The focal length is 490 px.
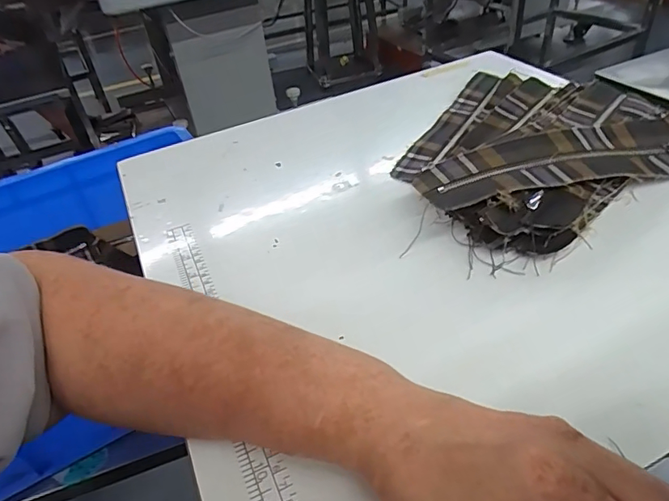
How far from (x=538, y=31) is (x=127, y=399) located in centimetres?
261.4

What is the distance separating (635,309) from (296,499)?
24.6cm

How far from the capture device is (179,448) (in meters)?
0.573

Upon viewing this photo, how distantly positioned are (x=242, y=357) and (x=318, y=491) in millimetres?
82

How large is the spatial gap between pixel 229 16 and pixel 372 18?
1.278 meters

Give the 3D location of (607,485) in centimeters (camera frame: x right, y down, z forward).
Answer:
(10.6, 9.2, 19.2)

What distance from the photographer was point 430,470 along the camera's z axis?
0.208 metres

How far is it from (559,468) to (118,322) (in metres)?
0.216

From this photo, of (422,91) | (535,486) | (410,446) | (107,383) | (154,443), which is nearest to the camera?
(535,486)

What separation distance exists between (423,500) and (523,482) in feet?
0.139

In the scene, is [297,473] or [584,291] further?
[584,291]

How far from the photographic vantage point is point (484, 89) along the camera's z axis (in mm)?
595

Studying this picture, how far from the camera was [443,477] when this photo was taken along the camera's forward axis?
8.07 inches

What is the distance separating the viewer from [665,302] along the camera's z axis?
1.065 ft

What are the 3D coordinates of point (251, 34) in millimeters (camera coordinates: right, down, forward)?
(-287, -744, 1670)

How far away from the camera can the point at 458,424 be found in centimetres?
21.7

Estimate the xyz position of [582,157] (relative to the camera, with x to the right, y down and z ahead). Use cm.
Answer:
(20.7, -7.7, 41.0)

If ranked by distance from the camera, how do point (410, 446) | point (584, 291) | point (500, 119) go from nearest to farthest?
point (410, 446)
point (584, 291)
point (500, 119)

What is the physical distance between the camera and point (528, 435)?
20.4cm

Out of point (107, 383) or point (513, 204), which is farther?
point (513, 204)

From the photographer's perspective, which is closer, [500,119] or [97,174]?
[500,119]

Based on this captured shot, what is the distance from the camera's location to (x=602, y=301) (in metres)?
0.332

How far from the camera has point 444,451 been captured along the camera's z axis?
8.24 inches
